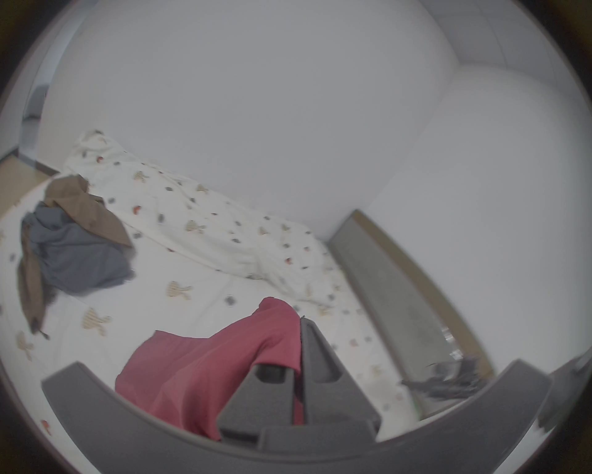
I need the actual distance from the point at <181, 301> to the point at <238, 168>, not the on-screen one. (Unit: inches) 31.0 in
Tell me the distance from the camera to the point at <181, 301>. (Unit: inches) 15.8 in
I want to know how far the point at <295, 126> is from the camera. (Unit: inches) 33.2 in
